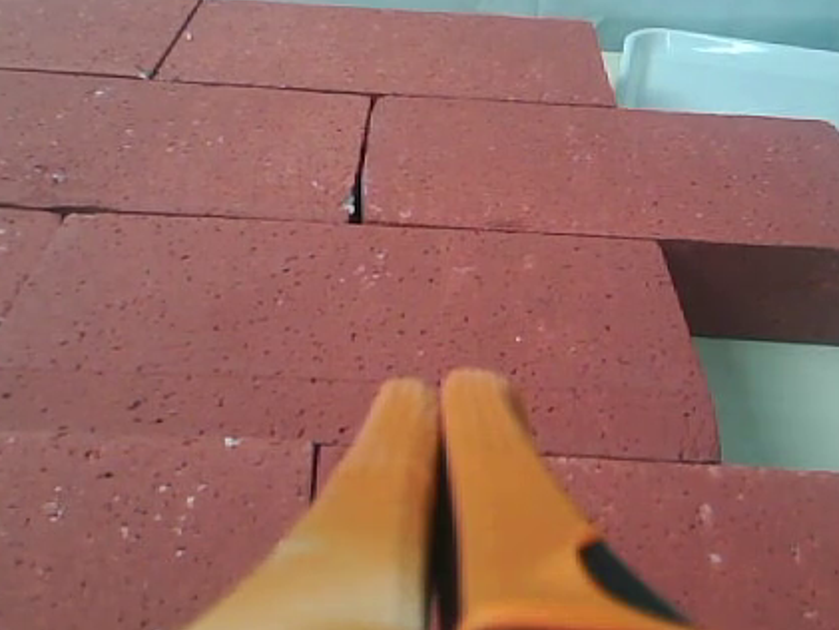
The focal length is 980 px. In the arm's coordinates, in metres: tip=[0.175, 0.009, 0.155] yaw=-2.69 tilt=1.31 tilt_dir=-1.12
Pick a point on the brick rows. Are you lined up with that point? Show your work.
Brick rows: at (355, 314)
Where the gripper would land if lowered vertically: below the image
Offset right in the image ≈ -0.026 m
Offset up in the image ≈ 0.178 m
Image right, in the arm's axes = (cos(yaw), sin(yaw)) = (cos(-2.69), sin(-2.69)) = (-0.900, -0.436)
Image up, in the arm's axes = (-sin(yaw), cos(yaw)) = (0.436, -0.900)
Move = offset right · image right + offset up · image up = -0.026 · (-0.900, -0.436) + 0.178 · (0.436, -0.900) = (0.101, -0.149) m
Goal = tip + move = (0.175, 0.009) + (0.101, -0.149) = (0.276, -0.140) m
Distance to move = √(0.101² + (-0.149)²) = 0.180 m
Lined up (within 0.02 m)? 0.180 ≥ 0.02, so no
